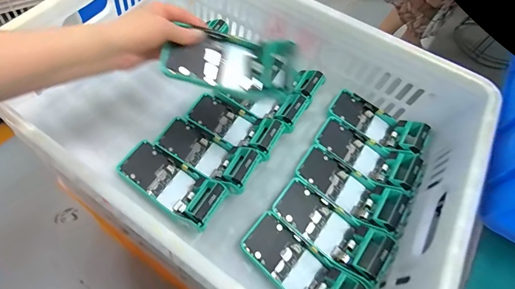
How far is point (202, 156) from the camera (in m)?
0.50
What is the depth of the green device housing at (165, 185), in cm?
48.9
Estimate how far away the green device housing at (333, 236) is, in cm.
46.2
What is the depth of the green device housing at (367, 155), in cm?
53.6
